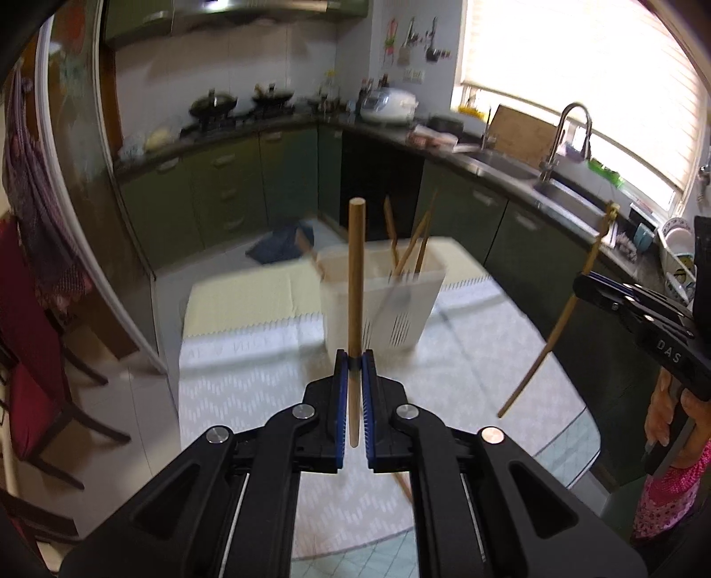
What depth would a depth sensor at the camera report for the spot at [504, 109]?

104.1 cm

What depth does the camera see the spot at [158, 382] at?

102.3 cm

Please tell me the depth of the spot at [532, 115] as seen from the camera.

96.8 cm

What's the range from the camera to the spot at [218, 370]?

36.1 cm

